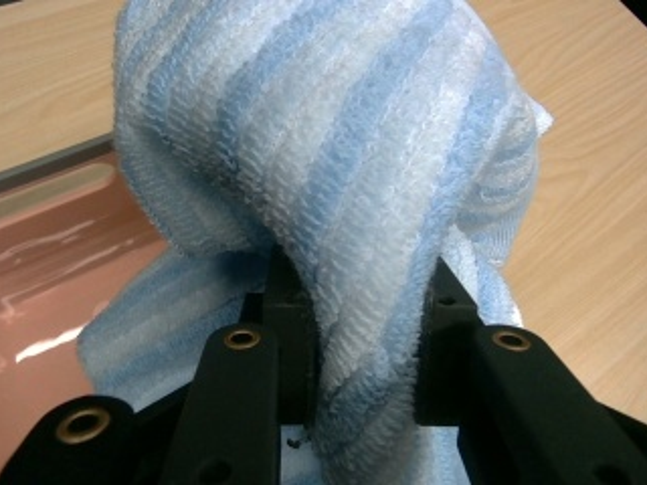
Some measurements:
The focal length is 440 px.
Input: Tell me the distance between the camera and the tub located at 5,294.
[a] 27.1 cm
[b] 54.4 cm
Output: a
Input: Tell me the distance between the camera and the towel located at 338,172.
[a] 4.8 cm
[b] 8.0 cm
Output: b
Input: Tell me the distance between the camera and the surface at 641,184.
[a] 41.7 cm
[b] 65.7 cm
Output: a
Input: Tell me the distance between the camera and the surface at 73,409.
[a] 0.6 cm
[b] 2.7 cm
[c] 1.3 cm
[d] 5.9 cm
Output: d
